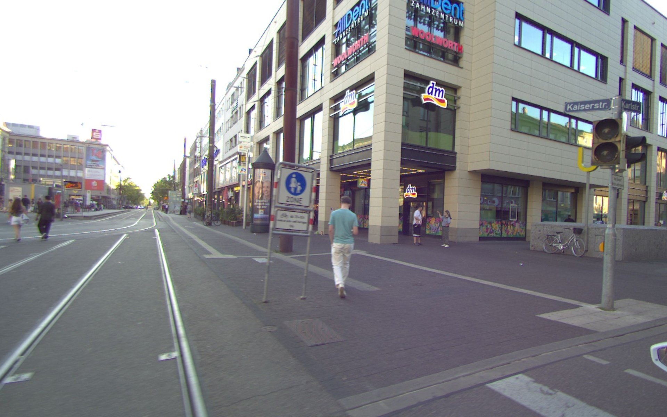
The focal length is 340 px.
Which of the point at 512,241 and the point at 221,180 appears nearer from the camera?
the point at 512,241

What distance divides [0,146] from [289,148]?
3893 inches

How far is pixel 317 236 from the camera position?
18855 millimetres

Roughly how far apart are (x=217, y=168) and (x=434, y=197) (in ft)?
124

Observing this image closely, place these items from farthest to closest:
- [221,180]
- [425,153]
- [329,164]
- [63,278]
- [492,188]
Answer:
[492,188]
[221,180]
[329,164]
[425,153]
[63,278]

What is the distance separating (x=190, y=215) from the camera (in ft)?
135

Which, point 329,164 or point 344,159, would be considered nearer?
point 344,159

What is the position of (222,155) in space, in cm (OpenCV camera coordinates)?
(-1754, -825, 5295)

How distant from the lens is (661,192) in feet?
102

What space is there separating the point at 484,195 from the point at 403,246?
4530 centimetres

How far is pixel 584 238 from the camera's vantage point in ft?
45.6

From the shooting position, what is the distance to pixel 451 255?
12.4m

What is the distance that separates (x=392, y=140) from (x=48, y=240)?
47.1 feet

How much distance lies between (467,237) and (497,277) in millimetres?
10707

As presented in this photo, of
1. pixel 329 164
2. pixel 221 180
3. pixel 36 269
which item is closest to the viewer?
pixel 36 269

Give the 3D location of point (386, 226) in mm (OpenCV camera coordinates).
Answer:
(2391, 710, 16092)

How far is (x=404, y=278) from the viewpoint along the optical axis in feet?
27.3

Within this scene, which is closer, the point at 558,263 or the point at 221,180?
the point at 558,263

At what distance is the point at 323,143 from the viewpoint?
2135 cm

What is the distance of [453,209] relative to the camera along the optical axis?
60.3ft

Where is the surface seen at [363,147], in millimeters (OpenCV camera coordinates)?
(1445, -3129, 17666)

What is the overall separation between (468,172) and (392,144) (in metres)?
5.40

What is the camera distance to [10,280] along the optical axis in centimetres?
637
